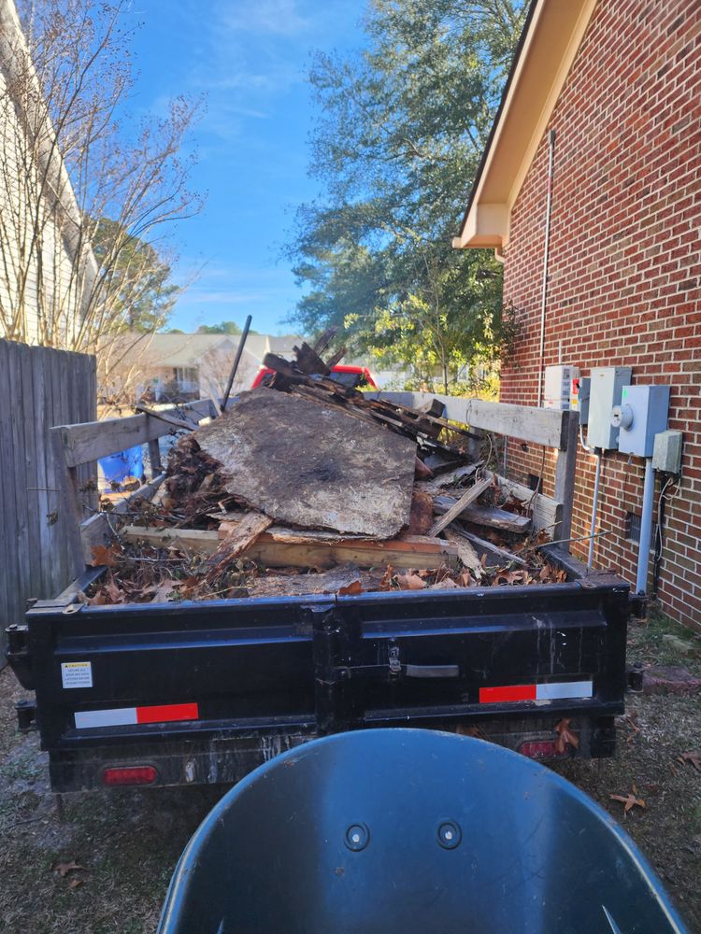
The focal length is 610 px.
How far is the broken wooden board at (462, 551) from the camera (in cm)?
297.9
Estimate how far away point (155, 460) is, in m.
4.76
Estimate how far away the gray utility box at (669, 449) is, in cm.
446.3
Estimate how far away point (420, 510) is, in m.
3.29
